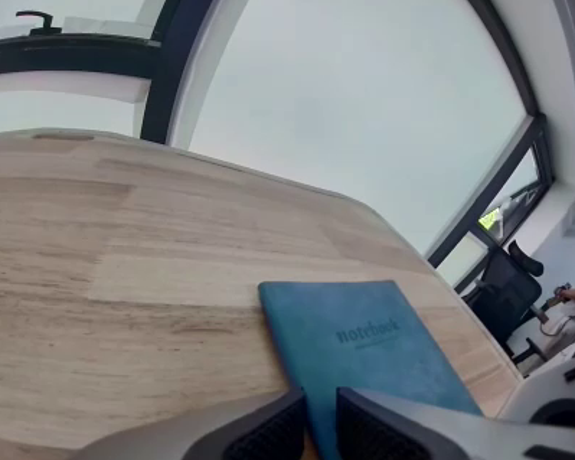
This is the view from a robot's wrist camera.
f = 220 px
### Depth to the surface at (311, 441), please.
about 7.3 cm

### Estimate how far from the lens the surface at (274, 81) is.
about 68.9 cm

### If you measured from the camera, would the surface at (427, 253) or the surface at (206, 261) be closer?
the surface at (206, 261)

### How far away does the notebook seen at (363, 346) sit from the point where this was shot?
about 12.8 cm

### what depth is the surface at (264, 212) at
about 27.6 cm

### In this picture, how far from the camera is the surface at (487, 413)?
about 10.6 cm

### how far away is the surface at (224, 209) from the notebook seen at (363, 346)
about 19.6 cm

### What's the z-distance of the surface at (224, 209) from the camera?
about 24.3 cm

